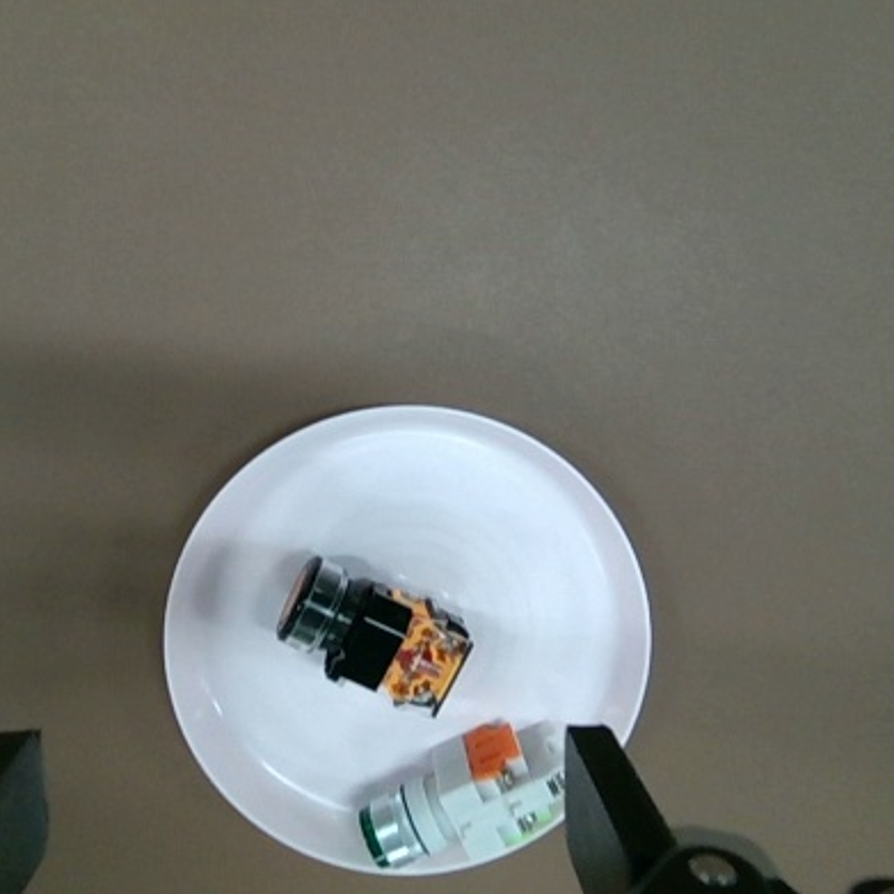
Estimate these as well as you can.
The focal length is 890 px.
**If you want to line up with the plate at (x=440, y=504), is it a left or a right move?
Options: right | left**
right

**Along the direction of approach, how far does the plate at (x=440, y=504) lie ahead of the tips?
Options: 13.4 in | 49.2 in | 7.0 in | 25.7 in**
7.0 in

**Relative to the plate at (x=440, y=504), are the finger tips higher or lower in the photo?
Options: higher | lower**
lower

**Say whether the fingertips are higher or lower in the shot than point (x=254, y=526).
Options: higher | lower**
lower

